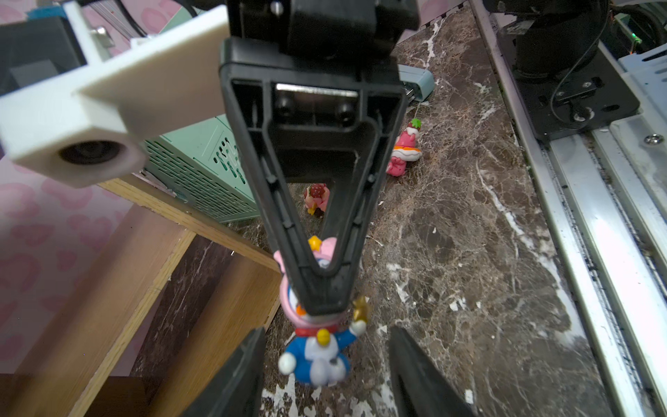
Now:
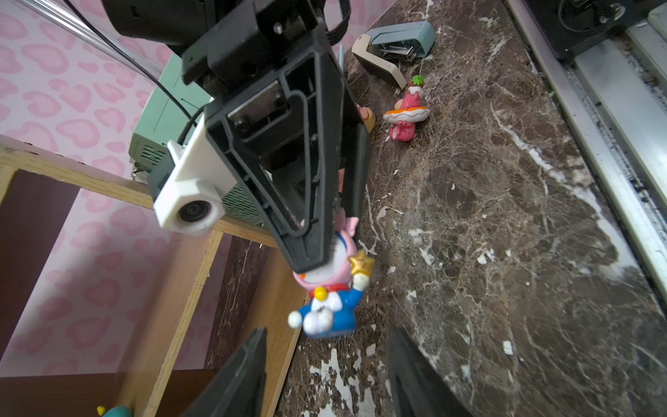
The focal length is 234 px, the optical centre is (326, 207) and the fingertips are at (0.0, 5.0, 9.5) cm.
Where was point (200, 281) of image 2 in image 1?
[158, 284]
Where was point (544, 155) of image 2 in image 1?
[517, 220]
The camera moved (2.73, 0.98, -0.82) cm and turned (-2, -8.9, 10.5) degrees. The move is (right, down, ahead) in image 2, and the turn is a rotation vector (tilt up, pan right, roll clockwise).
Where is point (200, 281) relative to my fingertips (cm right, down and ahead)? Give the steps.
In image 1: (158, 284)
Lens distortion: small
Corrected for the turn = (158, 284) rotated by (2, 8.9, -10.5) degrees = (223, 292)
Parallax in x = 223 - 200 = 23 px
Pixels from centre = 223 - 326 = -103 px
Depth = (focal length * move right - pixels from centre * move ahead) / parallax = (234 * 2.73 - (-103) * (-0.82)) / 23 = (638.82 - 84.46) / 23 = 554.36 / 23 = 24.1 cm
Right of the camera: about -12.9 cm
Down from the camera: about 7.1 cm
From the fingertips = (right, down, depth) - fingertips = (-12.9, 7.1, 24.1) - (0.0, 5.0, 9.5) = (-12.9, 2.1, 14.6) cm
Is that point where the fingertips would close? no
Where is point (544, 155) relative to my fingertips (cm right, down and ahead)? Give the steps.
In image 1: (517, 220)
Lens distortion: small
Corrected for the turn = (517, 220) rotated by (2, 8.9, -10.5) degrees = (585, 169)
Parallax in x = 585 - 544 = 41 px
Pixels from centre = 585 - 326 = 259 px
Depth = (focal length * move right - pixels from centre * move ahead) / parallax = (234 * 2.73 - 259 * (-0.82)) / 41 = (638.82 - (-212.38)) / 41 = 851.2 / 41 = 20.8 cm
Right of the camera: about 19.5 cm
Down from the camera: about -4.4 cm
From the fingertips = (right, down, depth) - fingertips = (19.5, -4.4, 20.8) - (0.0, 5.0, 9.5) = (19.5, -9.4, 11.3) cm
Is that point where the fingertips would close? no
